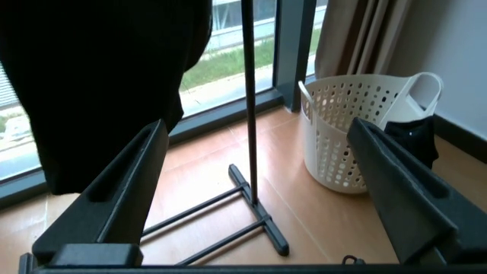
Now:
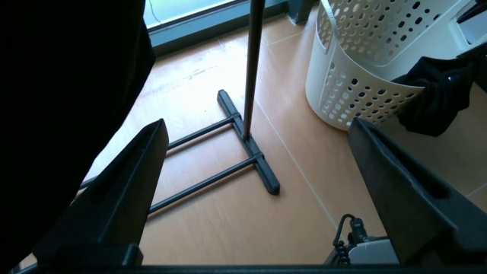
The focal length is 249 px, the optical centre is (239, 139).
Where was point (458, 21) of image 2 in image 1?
[411, 96]
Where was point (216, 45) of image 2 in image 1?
[226, 131]
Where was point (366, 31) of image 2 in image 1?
[346, 111]
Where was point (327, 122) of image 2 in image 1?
[327, 186]
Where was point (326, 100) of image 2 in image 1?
[321, 164]
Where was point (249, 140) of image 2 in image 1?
[257, 204]
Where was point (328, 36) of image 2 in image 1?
[309, 111]
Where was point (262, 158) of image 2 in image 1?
[270, 220]
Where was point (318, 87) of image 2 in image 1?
[312, 154]
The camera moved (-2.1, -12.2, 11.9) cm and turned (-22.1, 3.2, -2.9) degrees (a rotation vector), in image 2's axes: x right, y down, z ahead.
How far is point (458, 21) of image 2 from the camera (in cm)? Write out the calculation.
Same point in image 1: (411, 96)
Lens distortion: too large to triangulate
Depth ≈ 69.6 cm
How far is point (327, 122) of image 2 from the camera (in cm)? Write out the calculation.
Same point in image 1: (327, 186)
Lens distortion: small
Corrected for the turn = (327, 186) rotated by (22.1, -3.2, 2.9) degrees = (311, 93)
Shift in y = 93 - 122 = -29 px
Pixels from centre = 93 - 139 = -46 px
Depth = (focal length * move down - pixels from centre * move ahead) / shift = (249 * (-12.2) - (-46) * 11.9) / (-29) = (-3037.8 - (-547.4)) / (-29) = -2490.4 / (-29) = 85.9 cm
